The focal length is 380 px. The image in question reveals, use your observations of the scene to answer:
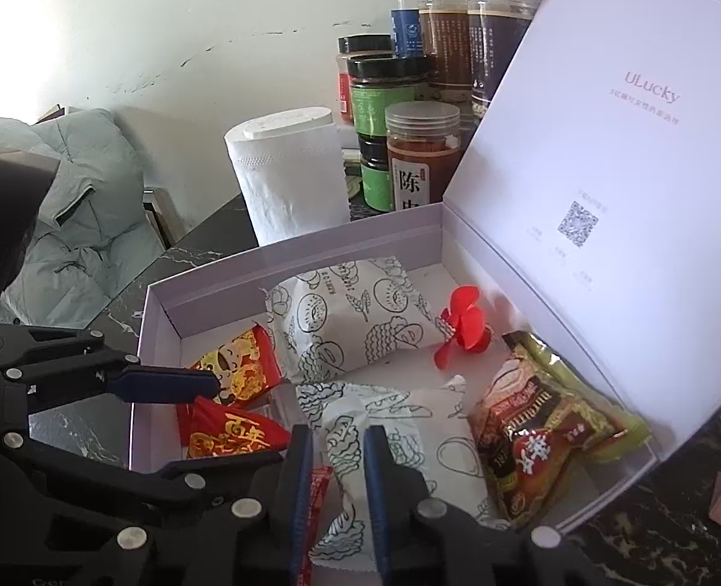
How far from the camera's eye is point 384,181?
34.4 centimetres

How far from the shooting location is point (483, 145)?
0.777ft

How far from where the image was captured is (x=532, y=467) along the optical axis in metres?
0.134

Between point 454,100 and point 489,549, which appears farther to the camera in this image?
point 454,100

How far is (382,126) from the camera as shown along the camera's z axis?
1.009 ft

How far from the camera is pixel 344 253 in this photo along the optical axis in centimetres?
27.0

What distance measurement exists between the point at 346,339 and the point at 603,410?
0.140 m

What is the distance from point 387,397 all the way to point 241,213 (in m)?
0.328

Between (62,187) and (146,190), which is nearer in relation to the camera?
(62,187)

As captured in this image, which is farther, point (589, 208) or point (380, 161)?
point (380, 161)

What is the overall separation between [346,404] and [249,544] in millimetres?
104

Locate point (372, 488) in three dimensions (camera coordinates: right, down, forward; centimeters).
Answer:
(0.4, 5.0, 8.7)

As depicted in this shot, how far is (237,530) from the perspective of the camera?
2.46 inches

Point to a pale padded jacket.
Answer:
(84, 209)

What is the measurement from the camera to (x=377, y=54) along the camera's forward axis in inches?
12.70

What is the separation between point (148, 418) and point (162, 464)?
25 millimetres

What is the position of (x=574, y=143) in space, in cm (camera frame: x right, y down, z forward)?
(11.7, -8.5, 17.1)

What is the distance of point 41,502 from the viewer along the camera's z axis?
0.185 ft
